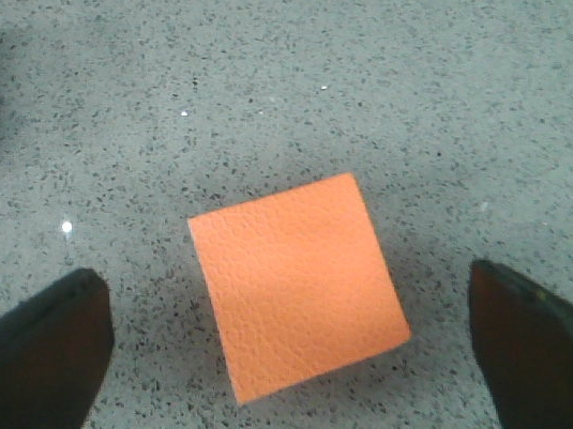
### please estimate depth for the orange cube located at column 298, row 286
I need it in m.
Maybe 0.171 m.

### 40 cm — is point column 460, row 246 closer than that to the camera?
Yes.

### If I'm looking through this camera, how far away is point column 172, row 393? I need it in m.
About 0.217 m from the camera.

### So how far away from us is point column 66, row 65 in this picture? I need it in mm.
About 258 mm.

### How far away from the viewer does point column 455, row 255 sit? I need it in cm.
Approximately 24.1 cm.

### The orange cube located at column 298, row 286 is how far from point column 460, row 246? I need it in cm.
Best guess: 10.4 cm.

